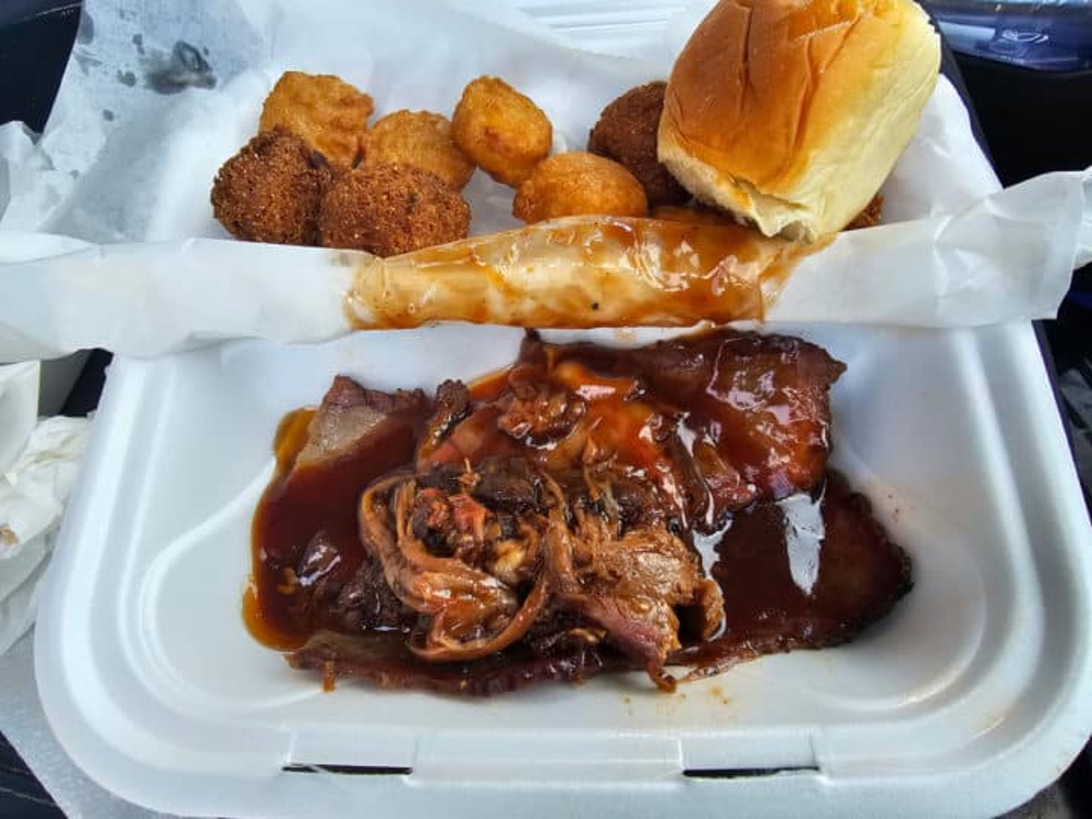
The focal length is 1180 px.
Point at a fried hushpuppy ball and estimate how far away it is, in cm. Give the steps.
Pixel: (390, 211)
Edges: (319, 211), (469, 211)
Size in pixels = 469 - 319 = 150 px
Physical size ~ 4.0 cm
Distance = focal length * physical size / size in pixels = 1180 * 4.0 / 150 = 31.5 cm
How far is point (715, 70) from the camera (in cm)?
28.7
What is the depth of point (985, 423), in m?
0.273
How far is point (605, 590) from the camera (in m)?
0.271
